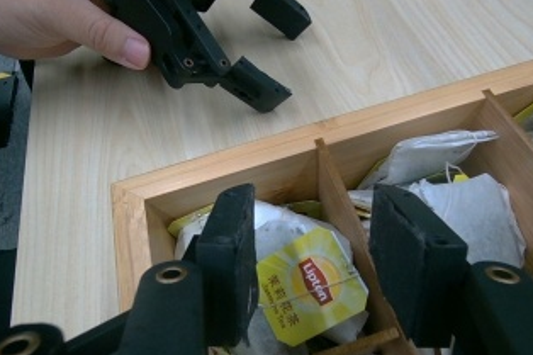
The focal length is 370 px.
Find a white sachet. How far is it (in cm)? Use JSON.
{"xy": [420, 157], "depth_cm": 13.9}
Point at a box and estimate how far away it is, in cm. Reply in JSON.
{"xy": [302, 165], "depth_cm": 14.4}
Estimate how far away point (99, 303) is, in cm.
19.2
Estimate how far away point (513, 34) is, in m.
0.267
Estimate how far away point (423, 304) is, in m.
0.073
